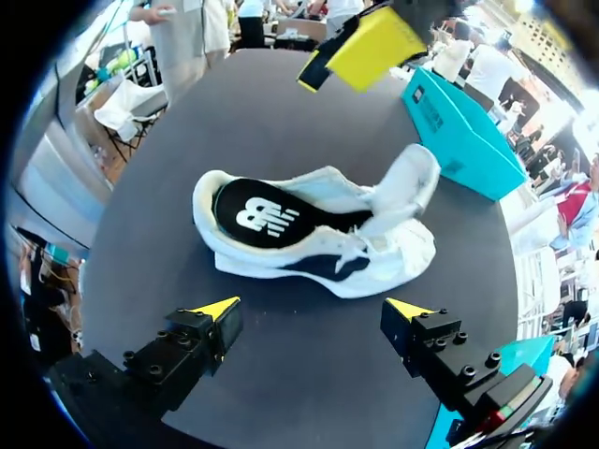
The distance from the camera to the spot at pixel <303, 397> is 176 millimetres.
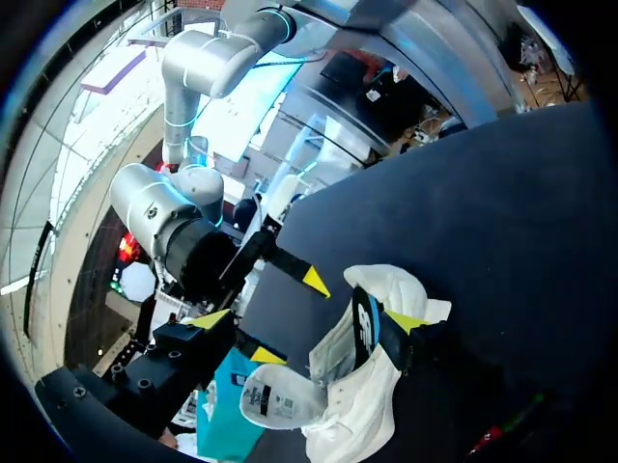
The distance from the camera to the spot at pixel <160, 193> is 217 millimetres.
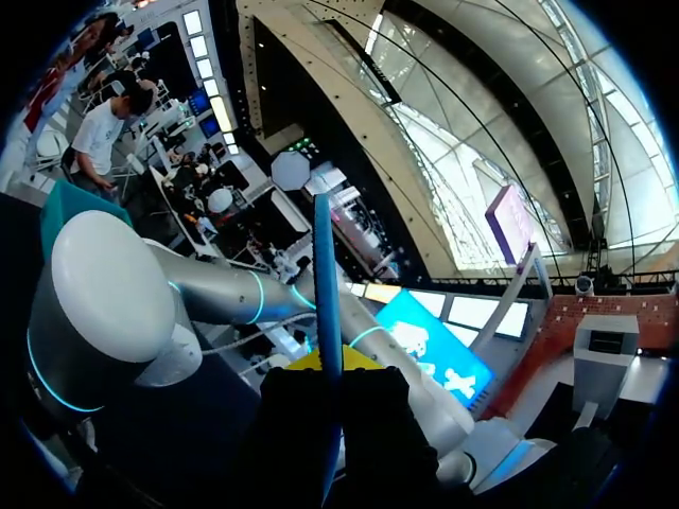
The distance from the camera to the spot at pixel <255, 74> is 4736 millimetres.
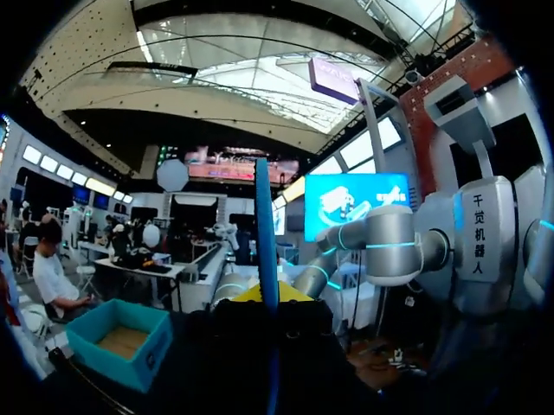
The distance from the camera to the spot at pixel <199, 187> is 6354 millimetres.
